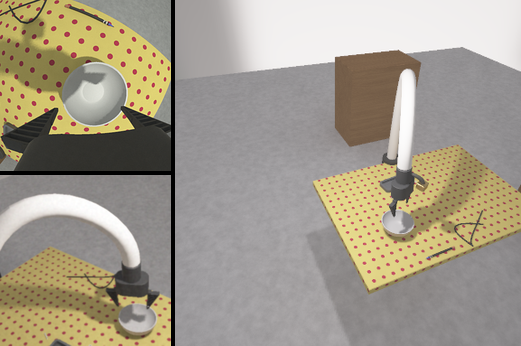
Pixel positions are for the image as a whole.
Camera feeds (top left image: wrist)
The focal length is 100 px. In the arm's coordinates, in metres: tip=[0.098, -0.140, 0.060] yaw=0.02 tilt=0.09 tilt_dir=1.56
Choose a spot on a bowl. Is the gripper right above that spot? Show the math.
Bowl: at (94, 94)
Going straight down, the gripper lands at: (86, 93)
Error right in the image ≈ 0.018 m
Error up in the image ≈ -0.001 m
Image right, in the arm's axes = (cos(yaw), sin(yaw)) = (cos(0.02), sin(0.02)) = (1.000, 0.020)
Image up, in the arm's axes = (-sin(yaw), cos(yaw)) = (-0.020, 1.000)
Move = error right × image right + error up × image up = 0.018 × (1.000, 0.020) + (-0.001) × (-0.020, 1.000) = (0.018, -0.001) m
Target = tip + move = (0.098, -0.140) + (0.018, -0.001) = (0.116, -0.141) m
Distance to move = √(0.018² + (-0.001)²) = 0.018 m
Lined up (within 0.02 m)? 0.018 < 0.02, so yes
